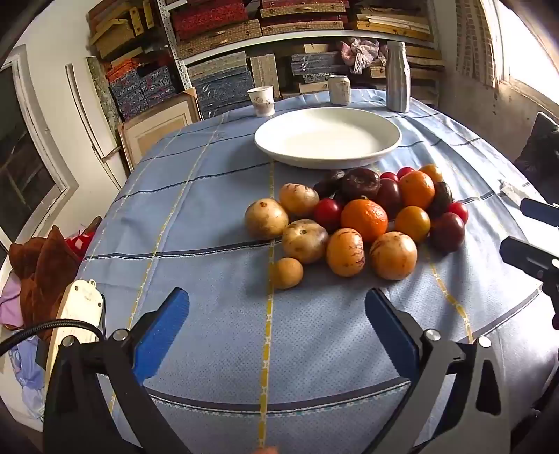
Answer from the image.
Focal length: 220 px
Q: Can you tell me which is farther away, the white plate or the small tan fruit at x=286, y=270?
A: the white plate
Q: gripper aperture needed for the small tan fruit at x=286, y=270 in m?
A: 0.026 m
